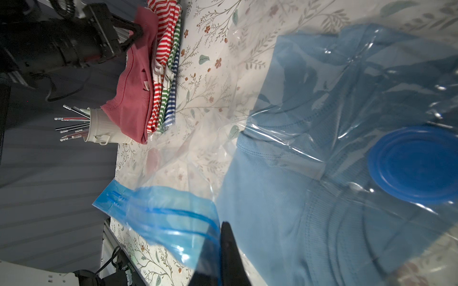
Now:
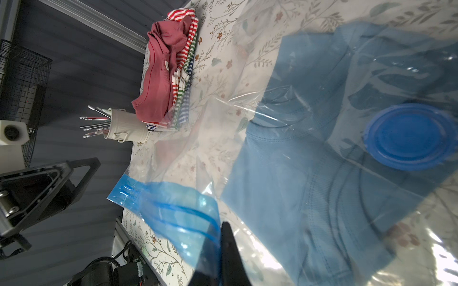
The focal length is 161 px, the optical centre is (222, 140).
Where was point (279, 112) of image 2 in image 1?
[273, 124]
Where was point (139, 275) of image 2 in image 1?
[129, 284]
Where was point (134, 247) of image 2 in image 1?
[123, 253]
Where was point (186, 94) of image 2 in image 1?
[171, 94]
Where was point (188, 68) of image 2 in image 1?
[173, 64]
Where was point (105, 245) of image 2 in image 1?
[94, 249]
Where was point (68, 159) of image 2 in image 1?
[46, 162]
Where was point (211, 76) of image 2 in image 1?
[199, 76]
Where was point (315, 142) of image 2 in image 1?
[314, 162]
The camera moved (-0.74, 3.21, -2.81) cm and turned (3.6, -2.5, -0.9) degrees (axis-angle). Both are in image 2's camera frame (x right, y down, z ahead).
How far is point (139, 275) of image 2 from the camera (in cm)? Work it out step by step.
In image 1: (129, 284)
Lens distortion: small, but non-square pixels can throw off triangulation
Estimated depth: about 44.0 cm
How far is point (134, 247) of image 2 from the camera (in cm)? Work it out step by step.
In image 1: (123, 253)
Lens distortion: small, but non-square pixels can throw off triangulation
Estimated depth: about 51.5 cm
